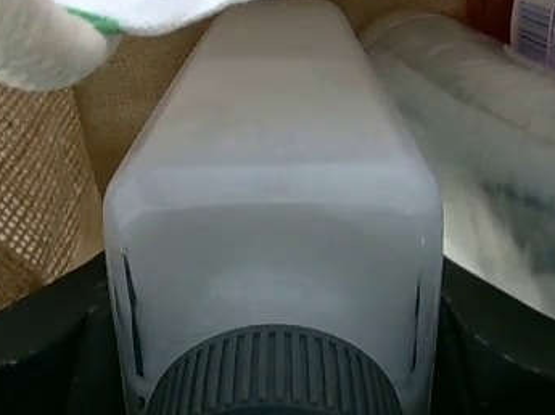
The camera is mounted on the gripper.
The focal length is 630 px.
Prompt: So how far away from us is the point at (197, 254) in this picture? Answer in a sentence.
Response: Looking through the camera, the point at (197, 254) is about 0.085 m away.

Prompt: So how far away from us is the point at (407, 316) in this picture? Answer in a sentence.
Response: Looking through the camera, the point at (407, 316) is about 0.089 m away.

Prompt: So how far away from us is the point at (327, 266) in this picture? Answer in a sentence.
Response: Looking through the camera, the point at (327, 266) is about 0.086 m away.

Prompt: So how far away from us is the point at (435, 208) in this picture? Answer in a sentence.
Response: Looking through the camera, the point at (435, 208) is about 0.085 m away.

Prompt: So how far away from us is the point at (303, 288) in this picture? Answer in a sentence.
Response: Looking through the camera, the point at (303, 288) is about 0.087 m away.

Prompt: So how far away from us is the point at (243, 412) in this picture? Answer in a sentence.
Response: Looking through the camera, the point at (243, 412) is about 0.075 m away.

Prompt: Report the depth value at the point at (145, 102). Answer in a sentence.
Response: The point at (145, 102) lies at roughly 0.234 m from the camera.

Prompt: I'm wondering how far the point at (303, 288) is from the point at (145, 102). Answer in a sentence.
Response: In the real scene, the point at (145, 102) and the point at (303, 288) are separated by 0.164 m, point to point.

